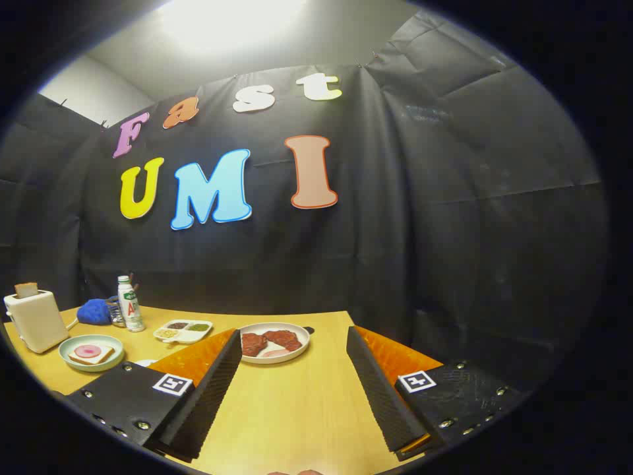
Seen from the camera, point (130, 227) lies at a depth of 72.1 centimeters.
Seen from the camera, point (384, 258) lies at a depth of 62.5 centimeters.
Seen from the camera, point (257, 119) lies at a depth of 66.9 centimeters.
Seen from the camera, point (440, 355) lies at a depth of 56.3 centimeters.
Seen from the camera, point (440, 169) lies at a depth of 55.0 centimeters.
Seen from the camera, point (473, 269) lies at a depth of 54.7 centimeters.
